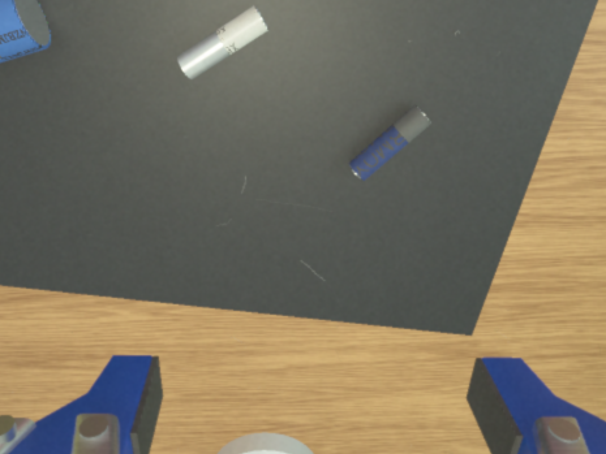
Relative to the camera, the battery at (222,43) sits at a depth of 27.2 cm.
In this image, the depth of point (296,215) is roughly 33.5 cm.
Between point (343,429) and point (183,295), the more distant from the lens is point (343,429).
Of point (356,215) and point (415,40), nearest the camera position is point (415,40).
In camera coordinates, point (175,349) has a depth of 37.8 cm.
